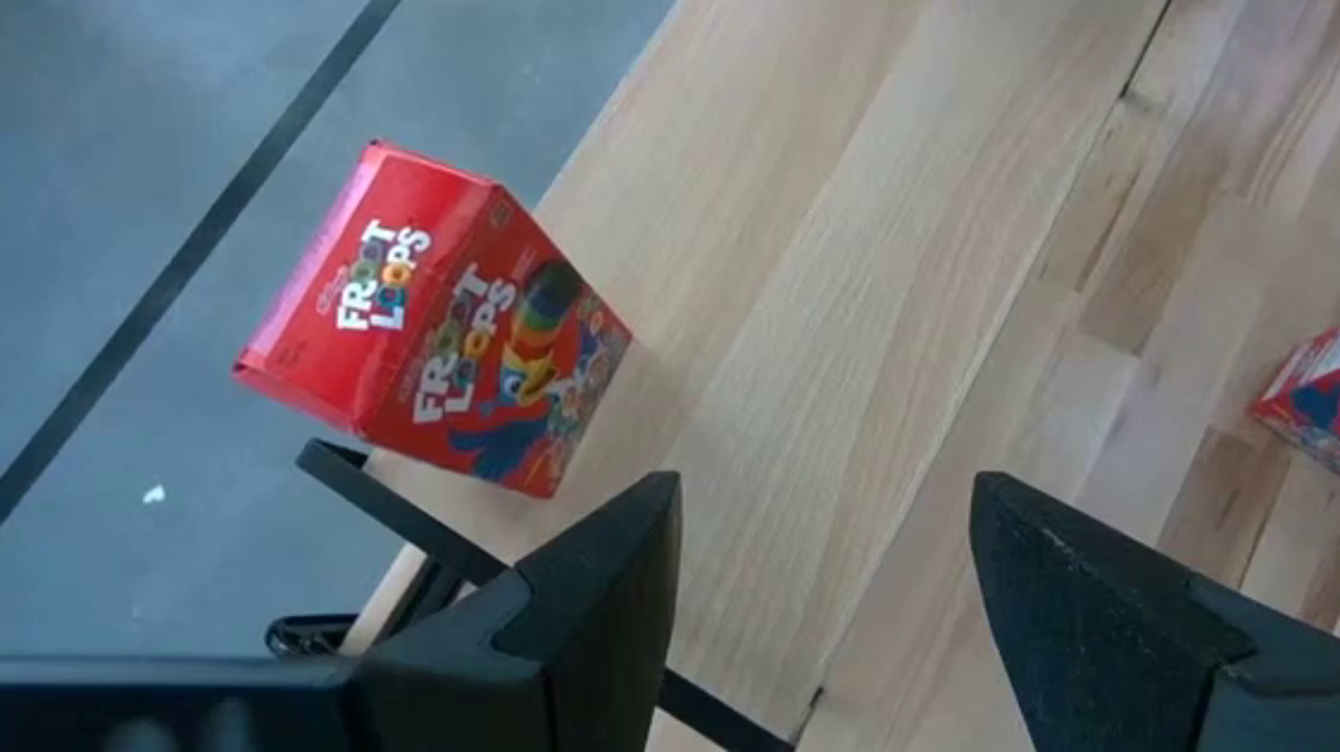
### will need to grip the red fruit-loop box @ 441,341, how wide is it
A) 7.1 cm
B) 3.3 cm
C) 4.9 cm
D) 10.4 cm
A)

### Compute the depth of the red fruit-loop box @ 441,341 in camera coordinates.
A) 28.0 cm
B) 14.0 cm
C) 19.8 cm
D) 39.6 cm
C)

